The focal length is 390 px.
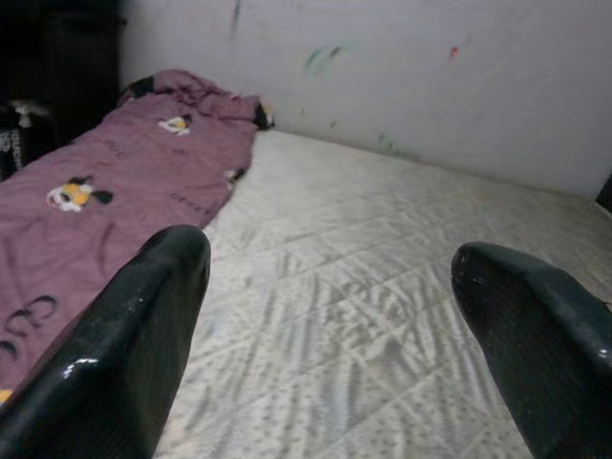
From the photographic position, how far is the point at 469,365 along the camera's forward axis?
61.9 centimetres

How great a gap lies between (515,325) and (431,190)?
120.7 centimetres

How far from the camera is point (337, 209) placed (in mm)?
979

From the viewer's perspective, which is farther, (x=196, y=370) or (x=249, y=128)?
(x=249, y=128)

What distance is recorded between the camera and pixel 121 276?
0.072m

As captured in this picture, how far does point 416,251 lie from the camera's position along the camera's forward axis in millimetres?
886

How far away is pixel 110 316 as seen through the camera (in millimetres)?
62

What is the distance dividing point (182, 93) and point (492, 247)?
1.365 meters

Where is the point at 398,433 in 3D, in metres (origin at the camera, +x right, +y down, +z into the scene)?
(0.115, 0.257, 0.493)

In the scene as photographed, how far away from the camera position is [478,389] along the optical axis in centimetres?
58.0

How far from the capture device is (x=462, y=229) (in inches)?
40.57

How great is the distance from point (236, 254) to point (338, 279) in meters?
0.201

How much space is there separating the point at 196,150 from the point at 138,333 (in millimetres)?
1038

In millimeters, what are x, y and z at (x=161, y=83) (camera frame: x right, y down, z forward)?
(-489, -493, 1295)

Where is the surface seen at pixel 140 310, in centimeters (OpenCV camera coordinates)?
(-2.8, 1.3, 6.5)

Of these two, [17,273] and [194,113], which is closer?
[17,273]

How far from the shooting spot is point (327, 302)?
2.232 ft

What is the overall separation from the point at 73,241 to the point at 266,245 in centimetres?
34.0

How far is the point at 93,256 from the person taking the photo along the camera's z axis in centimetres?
61.6

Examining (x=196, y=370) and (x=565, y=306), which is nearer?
(x=565, y=306)

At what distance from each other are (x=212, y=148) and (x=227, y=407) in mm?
752

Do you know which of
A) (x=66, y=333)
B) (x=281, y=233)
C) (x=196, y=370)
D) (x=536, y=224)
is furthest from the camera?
(x=536, y=224)

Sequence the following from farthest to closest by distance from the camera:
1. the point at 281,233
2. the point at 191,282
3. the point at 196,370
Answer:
the point at 281,233 → the point at 196,370 → the point at 191,282
